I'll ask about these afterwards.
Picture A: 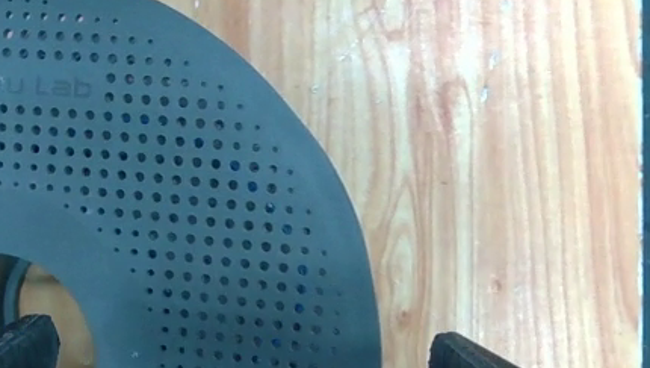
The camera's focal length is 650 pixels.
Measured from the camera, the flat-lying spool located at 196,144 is 15.7 cm away.
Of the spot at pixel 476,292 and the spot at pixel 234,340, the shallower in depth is the spot at pixel 234,340.
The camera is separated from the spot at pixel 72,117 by 15.8 cm.
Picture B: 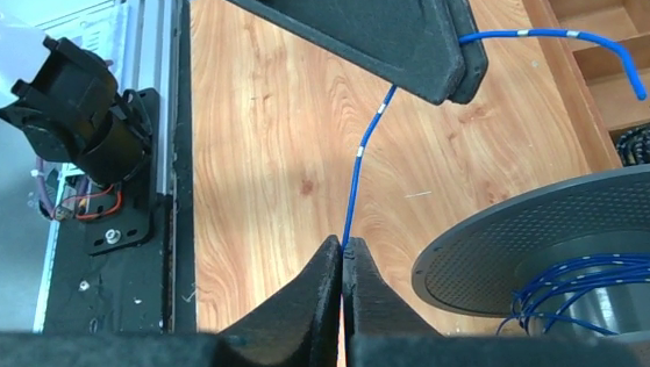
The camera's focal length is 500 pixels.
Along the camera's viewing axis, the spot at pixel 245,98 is 55.6 cm out.
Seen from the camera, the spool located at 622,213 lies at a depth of 21.4 cm.
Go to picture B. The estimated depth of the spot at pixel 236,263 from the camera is 45.3 cm.
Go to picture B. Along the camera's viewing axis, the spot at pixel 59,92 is 42.5 cm out.
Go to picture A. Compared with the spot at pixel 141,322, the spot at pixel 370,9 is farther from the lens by 6.5 cm.
